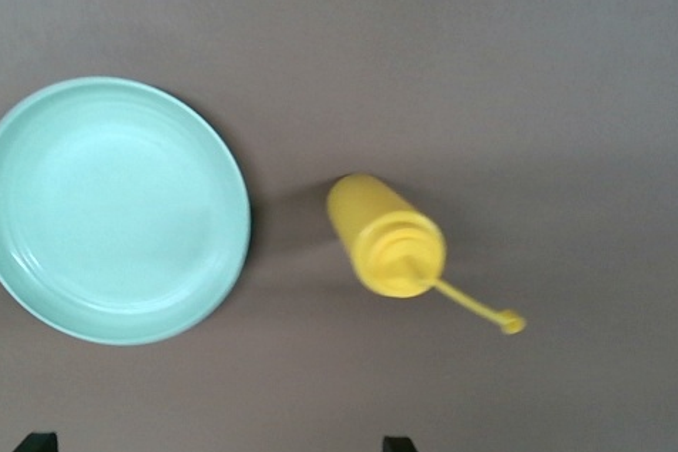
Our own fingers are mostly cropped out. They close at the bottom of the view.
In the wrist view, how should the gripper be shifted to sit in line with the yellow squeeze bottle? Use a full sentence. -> You point straight at the yellow squeeze bottle after moving 80 mm right and 45 mm up.
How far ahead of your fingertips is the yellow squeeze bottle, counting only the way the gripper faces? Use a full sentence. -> Moving straight along its axis, the tool tip reaches the level of the yellow squeeze bottle after 122 mm.
